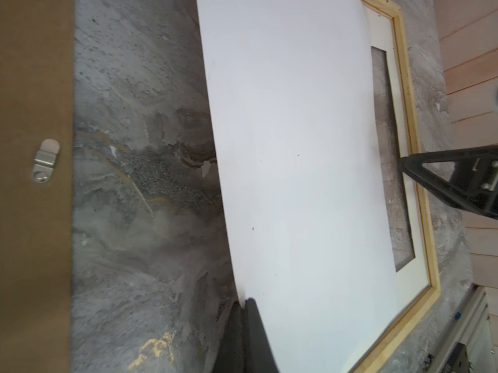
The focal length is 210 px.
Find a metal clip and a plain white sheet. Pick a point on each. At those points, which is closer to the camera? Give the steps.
Metal clip: pixel (45, 158), depth ≈ 11.4 cm
Plain white sheet: pixel (288, 62), depth ≈ 15.3 cm
Compare the depths: 11.4 < 15.3
Closer to the camera: metal clip
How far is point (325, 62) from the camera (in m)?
0.190
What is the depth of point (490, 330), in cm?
52.7
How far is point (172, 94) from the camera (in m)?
0.155
